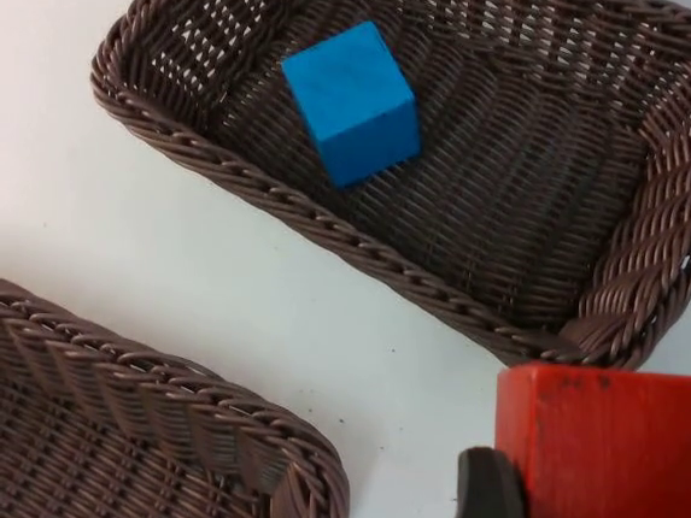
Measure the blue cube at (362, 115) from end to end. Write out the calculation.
Actual size ≈ 6.7 cm
Opposite edges: (327, 40), (386, 167)
Apparent size = √((386 - 327)² + (167 - 40)²) = 140 px
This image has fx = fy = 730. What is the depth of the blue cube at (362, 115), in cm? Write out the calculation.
Depth = focal length × actual size / apparent size = 730 × 6.7 / 140 = 34.9 cm
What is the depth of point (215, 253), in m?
0.391
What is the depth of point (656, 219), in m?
0.341
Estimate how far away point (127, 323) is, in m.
0.379
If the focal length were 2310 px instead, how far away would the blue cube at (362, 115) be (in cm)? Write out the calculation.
Depth = focal length × actual size / apparent size = 2310 × 6.7 / 140 = 110.5 cm
